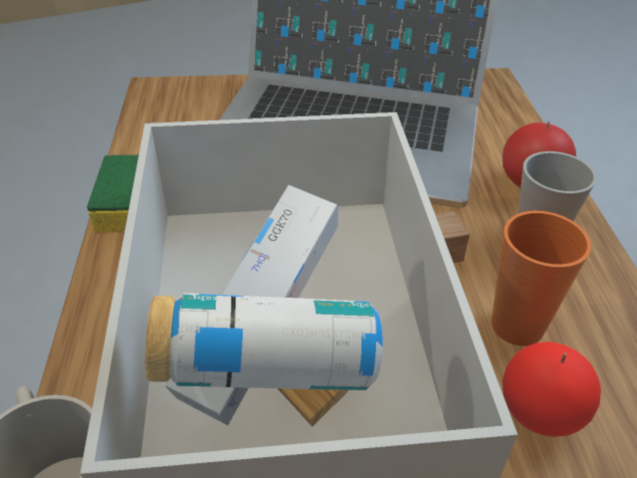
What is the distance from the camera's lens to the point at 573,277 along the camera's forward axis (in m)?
0.53

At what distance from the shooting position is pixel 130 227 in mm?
529

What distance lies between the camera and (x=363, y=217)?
0.72 metres

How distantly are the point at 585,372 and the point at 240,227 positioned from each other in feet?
1.25

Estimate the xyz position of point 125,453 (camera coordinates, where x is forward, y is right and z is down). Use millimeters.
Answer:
(453, -137, 152)

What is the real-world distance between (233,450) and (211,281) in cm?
28.6

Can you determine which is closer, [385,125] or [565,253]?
[565,253]

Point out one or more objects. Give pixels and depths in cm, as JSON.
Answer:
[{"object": "cup", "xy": [557, 177], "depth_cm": 69.6}]

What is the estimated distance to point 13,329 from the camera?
1.71m

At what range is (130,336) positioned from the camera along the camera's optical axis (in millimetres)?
492

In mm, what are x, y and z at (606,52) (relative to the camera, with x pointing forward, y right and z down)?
(2994, 1351, -875)

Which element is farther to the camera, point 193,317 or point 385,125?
point 385,125

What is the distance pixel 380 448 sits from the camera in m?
0.38

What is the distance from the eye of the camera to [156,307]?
41.2 cm

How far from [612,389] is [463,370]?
17.8 cm

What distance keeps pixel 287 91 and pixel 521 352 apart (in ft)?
1.78

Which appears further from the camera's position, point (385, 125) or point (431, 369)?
point (385, 125)

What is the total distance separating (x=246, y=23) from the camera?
10.459ft
